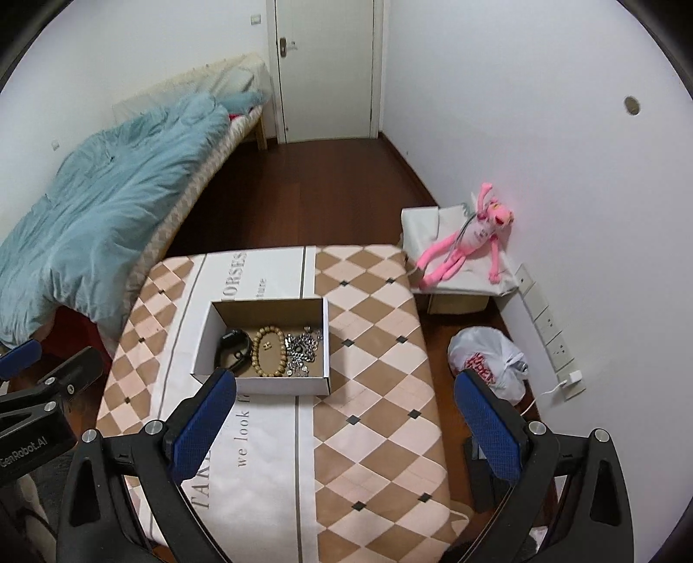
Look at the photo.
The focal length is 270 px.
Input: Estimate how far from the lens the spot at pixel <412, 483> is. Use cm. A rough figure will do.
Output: 27 centimeters
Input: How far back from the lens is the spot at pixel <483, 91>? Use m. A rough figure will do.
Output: 0.66 meters
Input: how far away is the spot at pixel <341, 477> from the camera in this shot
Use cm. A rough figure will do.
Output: 28 centimeters
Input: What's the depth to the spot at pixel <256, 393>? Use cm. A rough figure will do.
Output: 34 centimeters
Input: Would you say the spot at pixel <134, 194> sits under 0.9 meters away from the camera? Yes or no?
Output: yes
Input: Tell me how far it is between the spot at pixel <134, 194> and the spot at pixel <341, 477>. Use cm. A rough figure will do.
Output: 81 centimeters
